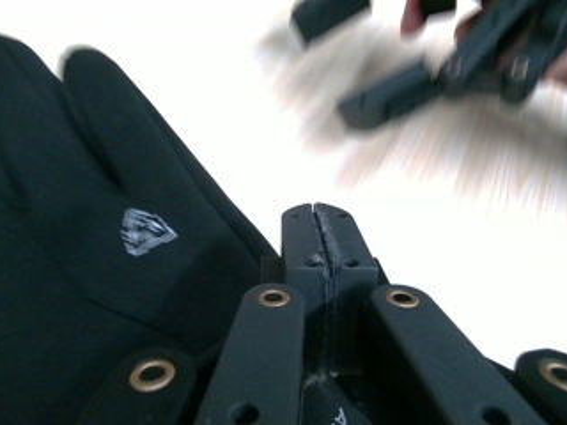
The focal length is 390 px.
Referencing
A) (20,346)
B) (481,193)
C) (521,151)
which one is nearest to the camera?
(20,346)

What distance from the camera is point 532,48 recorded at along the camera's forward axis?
0.141 m

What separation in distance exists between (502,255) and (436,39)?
0.178 metres

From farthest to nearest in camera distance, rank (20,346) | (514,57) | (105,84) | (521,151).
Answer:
1. (521,151)
2. (105,84)
3. (514,57)
4. (20,346)

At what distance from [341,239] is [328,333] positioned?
0.020 m

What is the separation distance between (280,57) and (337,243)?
6.62 inches

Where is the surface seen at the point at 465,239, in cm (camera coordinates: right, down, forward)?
(9.4, 1.4, 19.9)

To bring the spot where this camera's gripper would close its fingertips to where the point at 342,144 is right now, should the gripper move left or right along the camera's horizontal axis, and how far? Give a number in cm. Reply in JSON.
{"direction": "right", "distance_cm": 2.3}

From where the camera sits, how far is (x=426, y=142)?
0.228m

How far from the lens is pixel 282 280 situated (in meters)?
0.081

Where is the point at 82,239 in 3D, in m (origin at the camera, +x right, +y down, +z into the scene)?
(-0.066, 0.009, 0.125)

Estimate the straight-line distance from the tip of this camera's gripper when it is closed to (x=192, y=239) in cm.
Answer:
5.2

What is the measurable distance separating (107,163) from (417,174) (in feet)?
0.509

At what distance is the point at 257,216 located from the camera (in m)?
0.164

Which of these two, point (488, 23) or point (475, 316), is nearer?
point (488, 23)

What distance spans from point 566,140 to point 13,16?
0.351 metres

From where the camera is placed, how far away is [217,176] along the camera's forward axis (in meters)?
0.167

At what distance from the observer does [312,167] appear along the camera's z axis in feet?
0.617

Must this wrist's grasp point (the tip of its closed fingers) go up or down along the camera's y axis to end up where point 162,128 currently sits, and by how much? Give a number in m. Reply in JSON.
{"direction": "up", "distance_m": 0.044}

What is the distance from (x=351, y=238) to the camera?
87 millimetres

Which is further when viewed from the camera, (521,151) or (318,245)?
(521,151)

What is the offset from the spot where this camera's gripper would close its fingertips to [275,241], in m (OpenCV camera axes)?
(-0.012, 0.005, 0.048)

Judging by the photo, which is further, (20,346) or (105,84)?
(105,84)

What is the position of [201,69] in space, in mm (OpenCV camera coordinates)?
(-42, -73, 196)

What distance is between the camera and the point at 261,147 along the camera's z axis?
0.184m

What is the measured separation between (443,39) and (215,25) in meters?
0.183

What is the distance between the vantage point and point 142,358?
0.059 m
